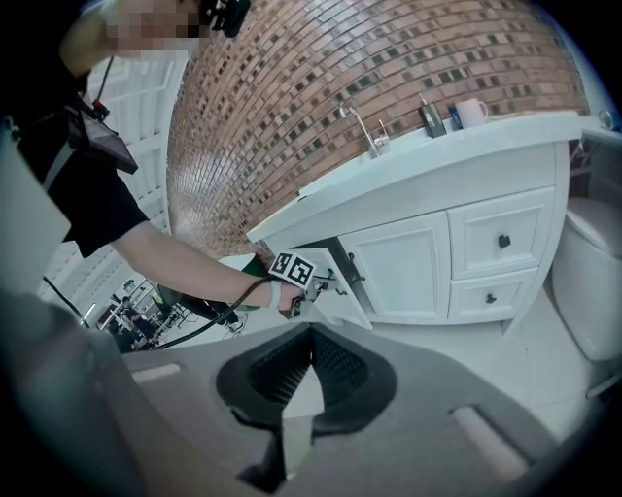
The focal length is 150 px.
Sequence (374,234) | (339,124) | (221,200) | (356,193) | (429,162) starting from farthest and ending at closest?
(221,200) > (339,124) > (374,234) > (356,193) > (429,162)

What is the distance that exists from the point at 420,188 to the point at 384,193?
77 millimetres

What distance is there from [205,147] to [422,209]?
5.522ft

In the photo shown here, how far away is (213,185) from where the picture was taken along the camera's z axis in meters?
1.314

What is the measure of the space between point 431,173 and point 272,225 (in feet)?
1.460

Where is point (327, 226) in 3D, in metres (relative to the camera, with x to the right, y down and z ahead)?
(0.043, -0.077, 0.429)

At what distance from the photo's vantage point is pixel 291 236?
0.529m

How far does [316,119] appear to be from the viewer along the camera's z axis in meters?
0.599

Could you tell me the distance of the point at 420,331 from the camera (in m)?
0.599

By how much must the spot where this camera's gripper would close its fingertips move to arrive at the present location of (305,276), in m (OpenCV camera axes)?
(-0.009, 0.002, 0.232)

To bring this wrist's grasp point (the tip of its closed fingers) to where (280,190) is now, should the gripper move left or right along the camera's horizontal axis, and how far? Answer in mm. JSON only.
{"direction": "left", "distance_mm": 224}

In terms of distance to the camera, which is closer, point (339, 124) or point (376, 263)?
point (376, 263)

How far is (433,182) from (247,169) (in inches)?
46.76

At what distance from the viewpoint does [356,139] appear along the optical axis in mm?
592

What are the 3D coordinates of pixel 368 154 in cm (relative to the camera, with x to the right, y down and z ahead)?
(26.5, -46.3, 59.2)

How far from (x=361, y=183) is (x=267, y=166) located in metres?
0.886

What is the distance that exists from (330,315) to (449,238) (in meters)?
0.674

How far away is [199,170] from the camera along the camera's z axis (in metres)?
1.254

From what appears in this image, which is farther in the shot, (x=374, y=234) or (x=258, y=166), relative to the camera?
(x=258, y=166)

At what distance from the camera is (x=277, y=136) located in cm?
73.6

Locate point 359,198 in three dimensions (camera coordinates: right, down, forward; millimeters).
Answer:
(111, -130, 329)

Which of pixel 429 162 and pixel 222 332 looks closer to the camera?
pixel 429 162

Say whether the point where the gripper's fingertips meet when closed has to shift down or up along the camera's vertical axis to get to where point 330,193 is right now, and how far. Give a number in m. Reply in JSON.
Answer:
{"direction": "up", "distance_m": 0.185}

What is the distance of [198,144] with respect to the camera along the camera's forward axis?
1.017 meters

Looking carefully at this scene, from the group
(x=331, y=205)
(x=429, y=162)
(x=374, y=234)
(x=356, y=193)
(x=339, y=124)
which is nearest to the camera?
(x=429, y=162)

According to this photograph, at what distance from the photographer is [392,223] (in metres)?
0.330

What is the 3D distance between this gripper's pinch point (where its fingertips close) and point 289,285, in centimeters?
22.6
